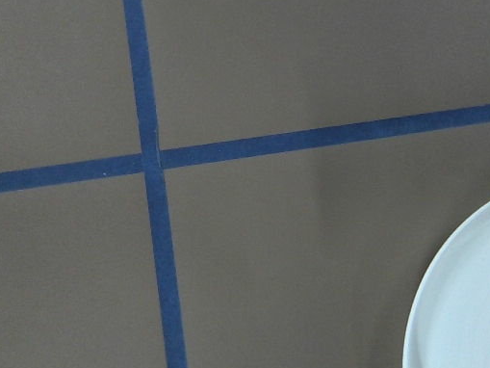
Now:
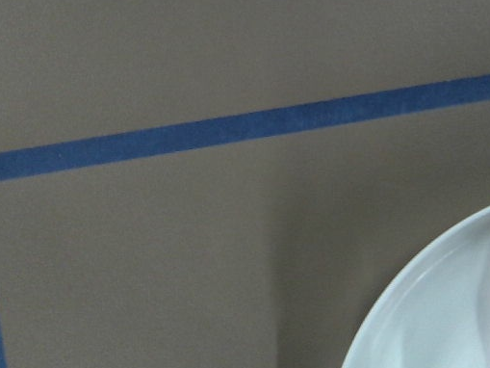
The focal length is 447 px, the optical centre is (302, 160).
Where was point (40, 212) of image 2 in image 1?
[205, 189]
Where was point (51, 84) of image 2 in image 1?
[214, 102]
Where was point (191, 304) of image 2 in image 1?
[305, 255]
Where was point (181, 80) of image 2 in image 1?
[301, 101]
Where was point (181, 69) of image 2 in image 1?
[301, 94]
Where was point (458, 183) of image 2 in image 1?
[488, 175]
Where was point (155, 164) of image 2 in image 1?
[283, 158]
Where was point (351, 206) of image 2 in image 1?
[415, 190]
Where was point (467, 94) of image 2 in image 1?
out of view
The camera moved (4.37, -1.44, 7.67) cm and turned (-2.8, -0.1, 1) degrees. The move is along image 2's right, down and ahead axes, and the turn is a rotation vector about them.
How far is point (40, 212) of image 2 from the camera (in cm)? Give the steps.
Match in image 1: (205, 189)
Lens distortion: small
Corrected for the turn = (205, 189) rotated by (2.8, 0.1, -1) degrees = (206, 169)
Shift in x = 206 - 40 = 166 px
Pixels from centre = 206 - 302 = -96 px
Depth = (focal length * move right - pixels from centre * move ahead) / shift = (447 * 4.37 - (-96) * 7.67) / 166 = (1953.39 - (-736.32)) / 166 = 2689.71 / 166 = 16.2 cm
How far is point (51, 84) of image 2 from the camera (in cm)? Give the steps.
Match in image 1: (214, 102)
Lens distortion: small
Corrected for the turn = (214, 102) rotated by (2.8, 0.1, -1) degrees = (213, 81)
Shift in x = 213 - 51 = 162 px
Pixels from centre = 213 - 302 = -89 px
Depth = (focal length * move right - pixels from centre * move ahead) / shift = (447 * 4.37 - (-89) * 7.67) / 162 = (1953.39 - (-682.63)) / 162 = 2636.02 / 162 = 16.3 cm
